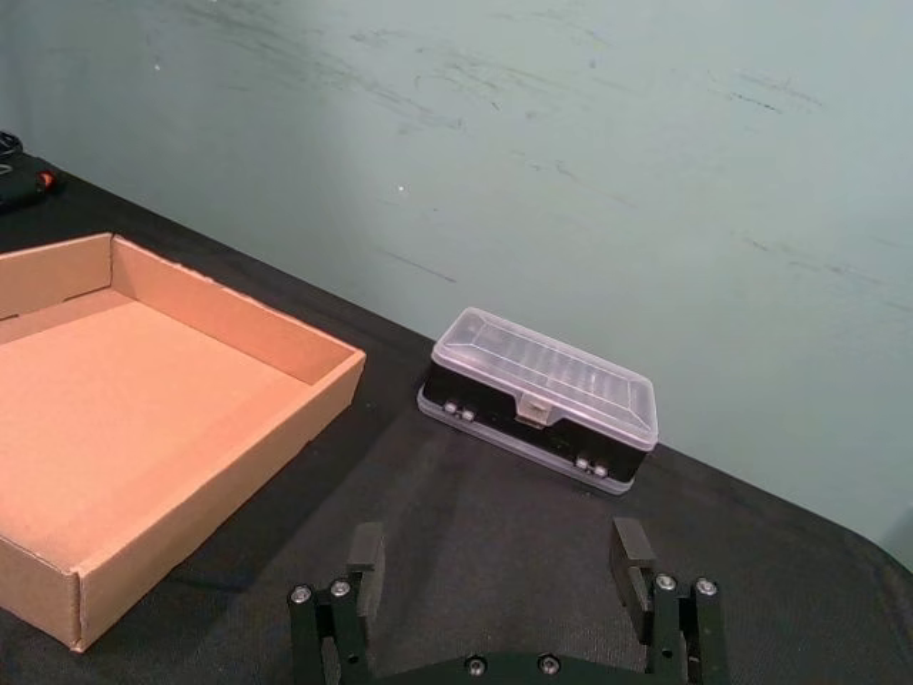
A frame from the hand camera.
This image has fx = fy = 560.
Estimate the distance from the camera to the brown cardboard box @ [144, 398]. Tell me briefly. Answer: Roughly 31cm.
